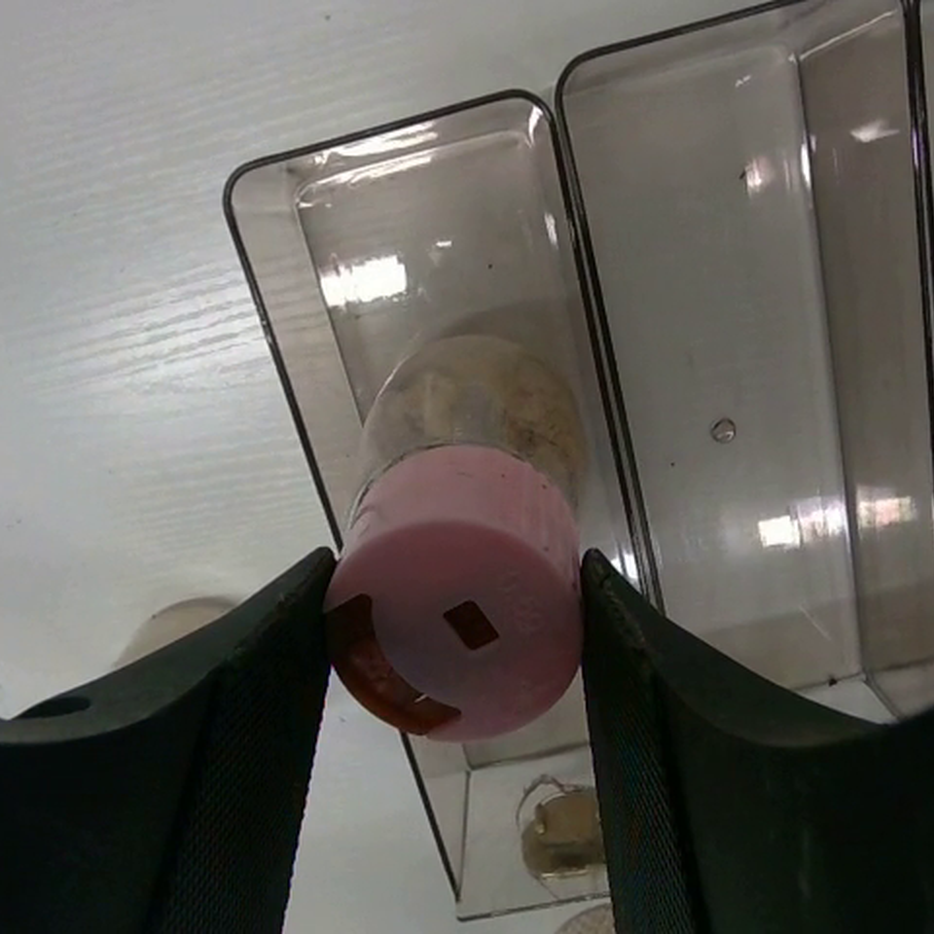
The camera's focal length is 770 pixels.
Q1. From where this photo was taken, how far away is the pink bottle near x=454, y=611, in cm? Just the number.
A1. 12.5

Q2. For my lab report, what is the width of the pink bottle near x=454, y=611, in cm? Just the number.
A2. 4.1

